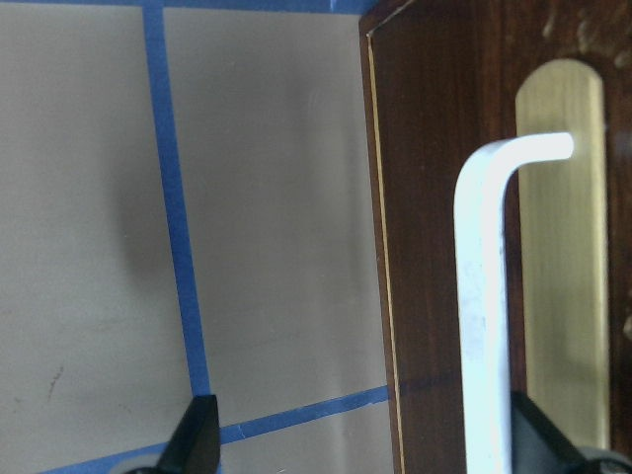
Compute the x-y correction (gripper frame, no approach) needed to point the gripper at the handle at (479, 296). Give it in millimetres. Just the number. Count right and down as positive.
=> [35, -43]
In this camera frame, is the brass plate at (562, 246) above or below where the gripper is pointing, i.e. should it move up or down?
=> up
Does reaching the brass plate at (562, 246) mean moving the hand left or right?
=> right
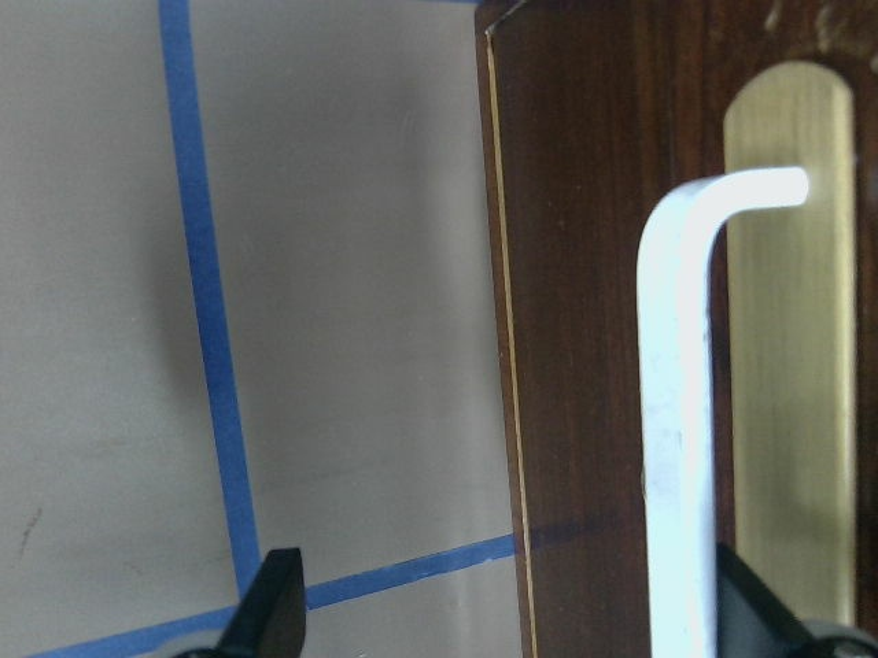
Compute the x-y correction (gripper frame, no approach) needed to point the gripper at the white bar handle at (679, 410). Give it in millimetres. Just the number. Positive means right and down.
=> [32, -47]
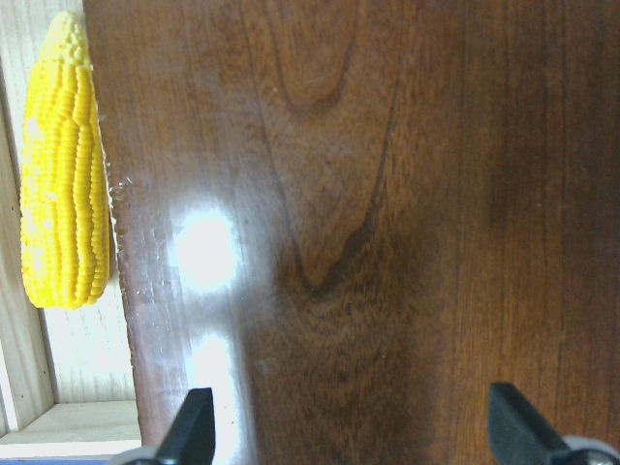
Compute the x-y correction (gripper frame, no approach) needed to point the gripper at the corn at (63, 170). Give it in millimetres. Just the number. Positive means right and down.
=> [-161, -83]
